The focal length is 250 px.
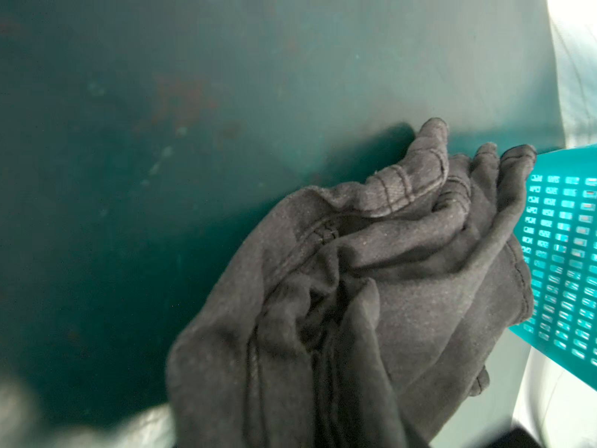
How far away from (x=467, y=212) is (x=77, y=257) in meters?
0.153

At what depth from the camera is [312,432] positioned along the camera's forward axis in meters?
0.066

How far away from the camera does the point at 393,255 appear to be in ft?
0.352

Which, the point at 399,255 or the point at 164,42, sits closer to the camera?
the point at 164,42

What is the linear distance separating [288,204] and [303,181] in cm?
1.3

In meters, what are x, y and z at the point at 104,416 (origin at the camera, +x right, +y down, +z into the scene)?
(-0.057, 0.053, 0.077)

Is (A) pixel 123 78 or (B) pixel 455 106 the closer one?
(A) pixel 123 78

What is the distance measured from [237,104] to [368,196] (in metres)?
0.060

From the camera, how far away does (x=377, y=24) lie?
0.113 meters

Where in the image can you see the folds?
(375, 290)

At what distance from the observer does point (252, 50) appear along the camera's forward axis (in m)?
0.083

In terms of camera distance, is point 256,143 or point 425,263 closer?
point 256,143

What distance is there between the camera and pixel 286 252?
3.80 inches

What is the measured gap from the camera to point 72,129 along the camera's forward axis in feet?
0.201

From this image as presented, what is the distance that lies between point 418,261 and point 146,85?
11.6 cm

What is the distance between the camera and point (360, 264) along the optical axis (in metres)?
0.103

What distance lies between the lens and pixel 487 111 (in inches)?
7.67

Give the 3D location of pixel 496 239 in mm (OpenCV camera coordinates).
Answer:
(98, 7, 122)
